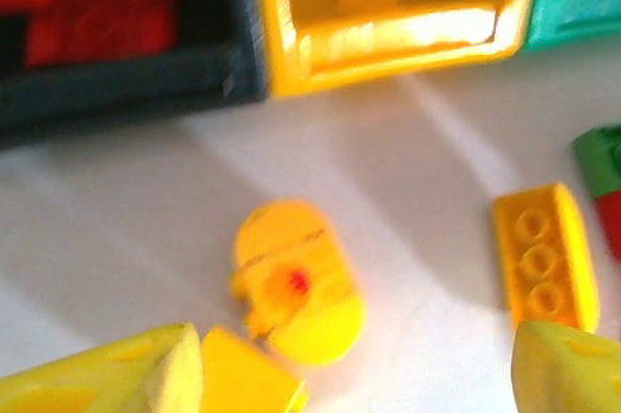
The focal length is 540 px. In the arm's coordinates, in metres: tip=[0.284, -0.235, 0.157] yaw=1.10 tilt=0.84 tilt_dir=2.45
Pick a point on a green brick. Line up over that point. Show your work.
Green brick: at (620, 154)
Spot straight below the gripper: (288, 354)
Offset right in the image ≈ 0.159 m
Offset up in the image ≈ 0.087 m
Image right, in the arm's axes = (cos(yaw), sin(yaw)) = (cos(1.10), sin(1.10)) = (0.454, 0.891)
Image up, in the arm's axes = (-sin(yaw), cos(yaw)) = (-0.891, 0.454)
Move = offset right × image right + offset up × image up = 0.159 × (0.454, 0.891) + 0.087 × (-0.891, 0.454) = (-0.005, 0.181) m
New position = tip + move = (0.284, -0.235) + (-0.005, 0.181) = (0.279, -0.054) m
Length of the move = √((-0.005)² + 0.181²) = 0.181 m
Already lined up (within 0.02 m)? 0.181 ≥ 0.02, so no
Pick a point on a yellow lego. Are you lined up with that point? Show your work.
Yellow lego: at (537, 222)
Spot straight below the gripper: (288, 354)
Offset right in the image ≈ 0.109 m
Offset up in the image ≈ 0.052 m
Image right, in the arm's axes = (cos(yaw), sin(yaw)) = (cos(1.10), sin(1.10)) = (0.454, 0.891)
Image up, in the arm's axes = (-sin(yaw), cos(yaw)) = (-0.891, 0.454)
Move = offset right × image right + offset up × image up = 0.109 × (0.454, 0.891) + 0.052 × (-0.891, 0.454) = (0.003, 0.121) m
New position = tip + move = (0.284, -0.235) + (0.003, 0.121) = (0.287, -0.114) m
Length of the move = √(0.003² + 0.121²) = 0.121 m
Lined up (within 0.02 m)? 0.121 ≥ 0.02, so no
